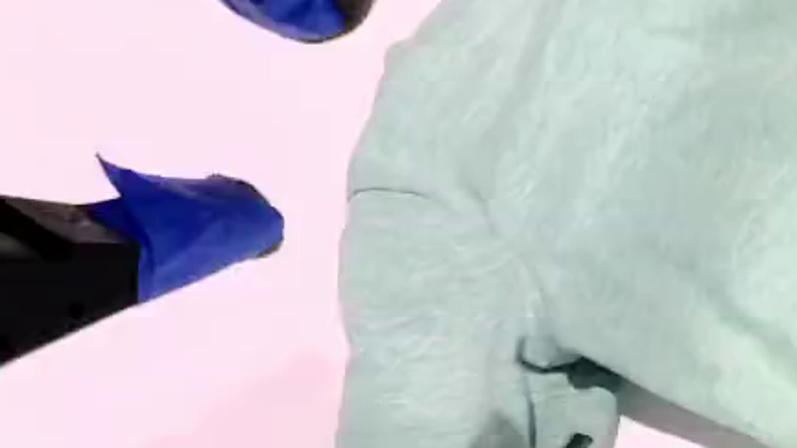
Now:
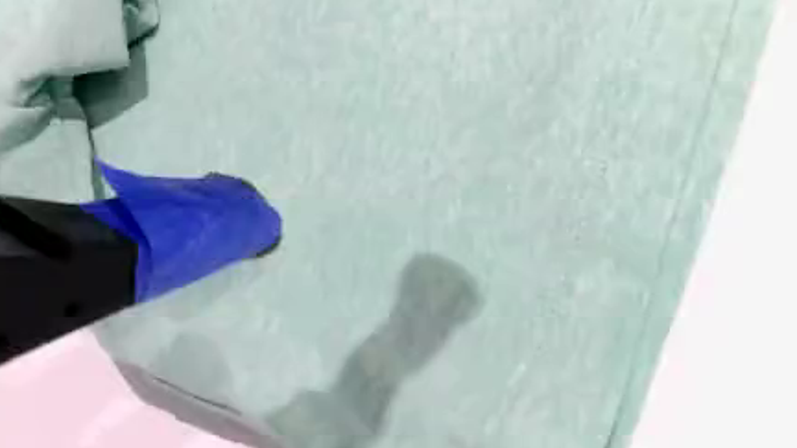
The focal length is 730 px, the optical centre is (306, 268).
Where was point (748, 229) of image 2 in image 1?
out of view
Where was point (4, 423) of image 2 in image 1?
out of view
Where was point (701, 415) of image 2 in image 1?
out of view
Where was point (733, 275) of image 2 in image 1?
out of view
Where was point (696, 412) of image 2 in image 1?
out of view
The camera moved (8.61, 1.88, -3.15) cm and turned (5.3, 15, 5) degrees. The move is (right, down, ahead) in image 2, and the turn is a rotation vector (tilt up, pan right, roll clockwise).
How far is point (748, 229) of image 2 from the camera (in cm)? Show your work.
In image 1: out of view, so can't triangulate
Depth by eye ≈ 10.9 cm
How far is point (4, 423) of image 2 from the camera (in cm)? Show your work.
In image 1: out of view, so can't triangulate
Depth by eye ≈ 16.0 cm
